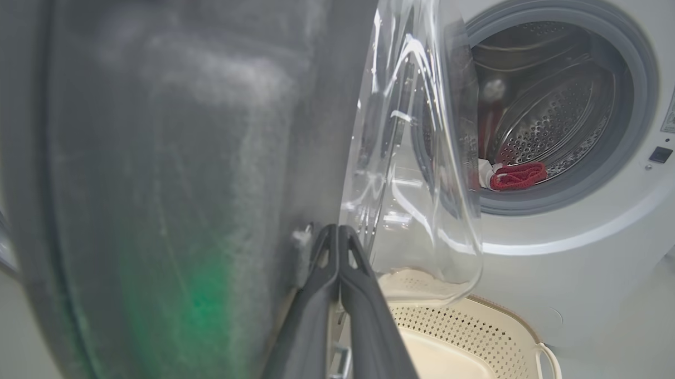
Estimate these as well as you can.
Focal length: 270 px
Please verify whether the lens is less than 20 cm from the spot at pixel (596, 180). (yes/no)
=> No.
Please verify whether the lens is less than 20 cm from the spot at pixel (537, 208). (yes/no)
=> No.
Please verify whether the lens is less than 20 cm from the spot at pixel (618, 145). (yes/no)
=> No.
